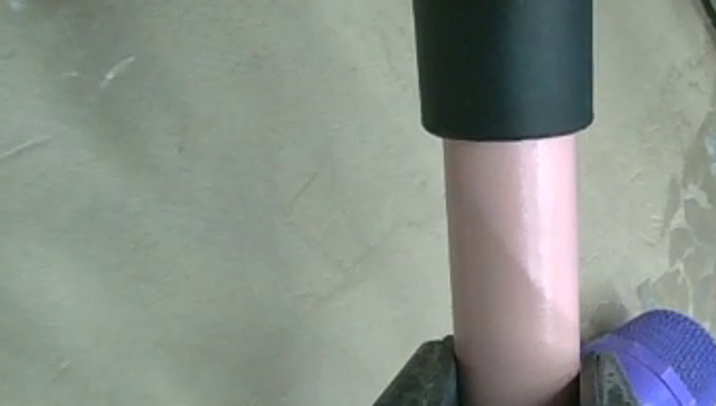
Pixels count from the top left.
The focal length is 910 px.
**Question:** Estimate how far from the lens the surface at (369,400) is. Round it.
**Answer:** It's about 26 cm away.

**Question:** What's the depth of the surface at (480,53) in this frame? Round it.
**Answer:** That's 12 cm.

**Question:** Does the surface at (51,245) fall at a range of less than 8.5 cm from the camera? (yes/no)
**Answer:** no

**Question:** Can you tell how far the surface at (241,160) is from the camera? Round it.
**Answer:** It's about 23 cm away.

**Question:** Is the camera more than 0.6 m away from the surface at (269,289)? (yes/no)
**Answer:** no

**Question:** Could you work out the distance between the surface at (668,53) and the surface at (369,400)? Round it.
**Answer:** Around 17 cm.

